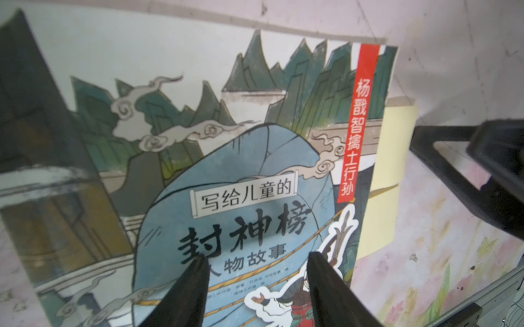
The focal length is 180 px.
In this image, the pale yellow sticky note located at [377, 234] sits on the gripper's right.
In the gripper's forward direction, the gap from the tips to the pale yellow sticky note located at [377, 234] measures 4.0 cm.
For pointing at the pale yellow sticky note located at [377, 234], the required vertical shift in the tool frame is down.
